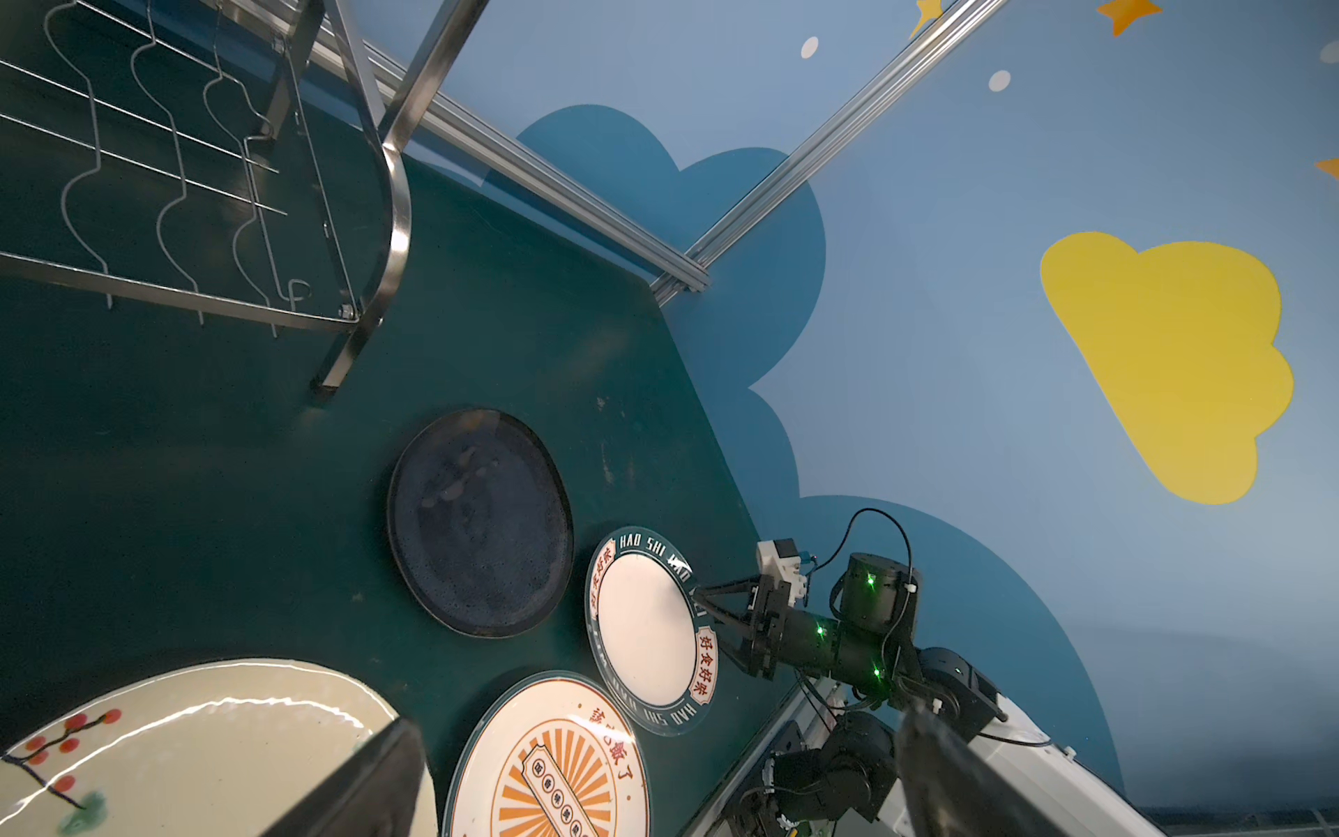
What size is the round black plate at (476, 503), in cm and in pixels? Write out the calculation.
Physical size ≈ 17.6 cm
Opposite edges: (443, 417), (516, 633)
Size in pixels = √((516 - 443)² + (633 - 417)²) = 228 px
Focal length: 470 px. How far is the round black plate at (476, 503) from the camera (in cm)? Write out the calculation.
Depth = focal length × physical size / size in pixels = 470 × 17.6 / 228 = 36.3 cm
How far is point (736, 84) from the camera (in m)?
0.650
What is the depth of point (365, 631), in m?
0.299
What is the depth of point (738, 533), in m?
0.750
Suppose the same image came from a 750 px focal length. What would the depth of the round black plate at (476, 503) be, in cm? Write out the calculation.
Depth = focal length × physical size / size in pixels = 750 × 17.6 / 228 = 57.9 cm
